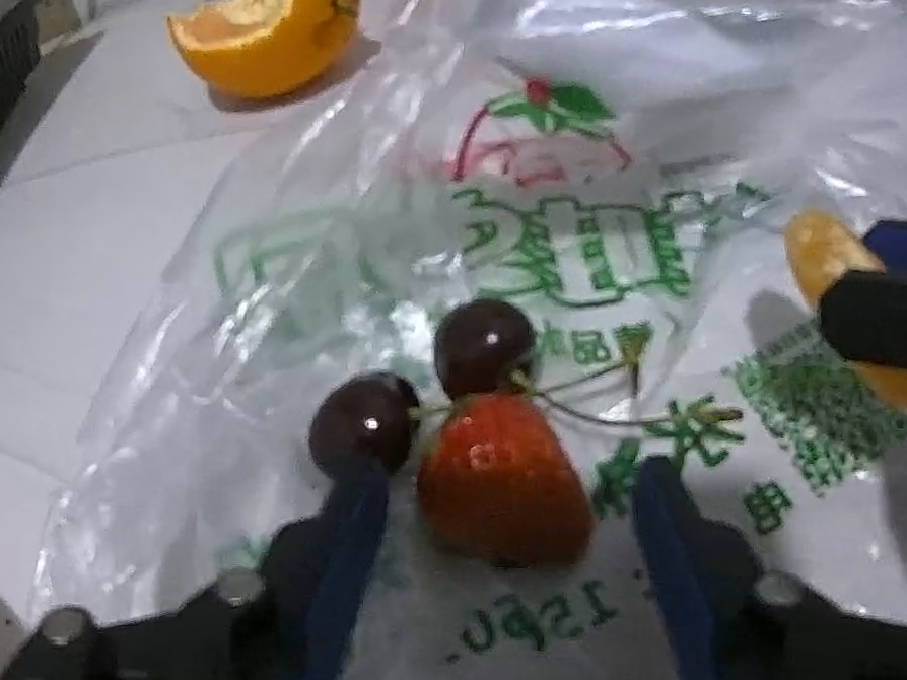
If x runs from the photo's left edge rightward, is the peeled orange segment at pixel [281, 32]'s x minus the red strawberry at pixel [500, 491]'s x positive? No
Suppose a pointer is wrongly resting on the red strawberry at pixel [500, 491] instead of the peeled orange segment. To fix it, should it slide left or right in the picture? Left
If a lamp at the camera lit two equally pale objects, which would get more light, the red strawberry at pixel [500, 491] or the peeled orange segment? The red strawberry
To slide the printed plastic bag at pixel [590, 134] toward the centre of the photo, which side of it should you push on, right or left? Right
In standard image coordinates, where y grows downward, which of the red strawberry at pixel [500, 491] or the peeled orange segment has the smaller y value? The peeled orange segment
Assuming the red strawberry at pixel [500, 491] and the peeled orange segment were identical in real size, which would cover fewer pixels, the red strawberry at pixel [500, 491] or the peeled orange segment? The peeled orange segment
